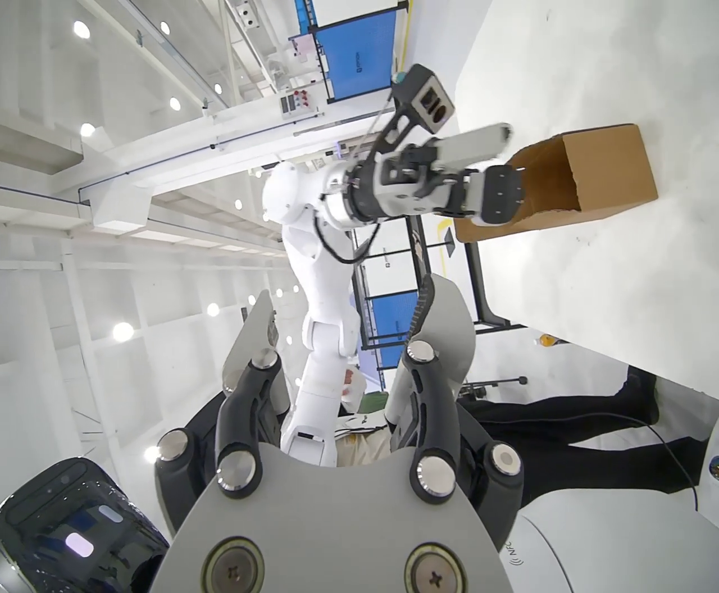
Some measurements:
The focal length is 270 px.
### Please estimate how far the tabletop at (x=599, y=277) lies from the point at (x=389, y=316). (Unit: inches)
Looks like 151.5 inches.

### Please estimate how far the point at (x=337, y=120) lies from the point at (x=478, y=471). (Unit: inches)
Looks like 176.5 inches.

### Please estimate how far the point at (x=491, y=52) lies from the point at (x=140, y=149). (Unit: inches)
Looks like 176.6 inches.

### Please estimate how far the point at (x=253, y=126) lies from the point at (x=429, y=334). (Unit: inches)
Looks like 173.9 inches.

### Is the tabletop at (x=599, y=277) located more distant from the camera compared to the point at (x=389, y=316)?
No.

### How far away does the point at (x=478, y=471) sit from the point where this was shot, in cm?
That's 6.8 centimetres.

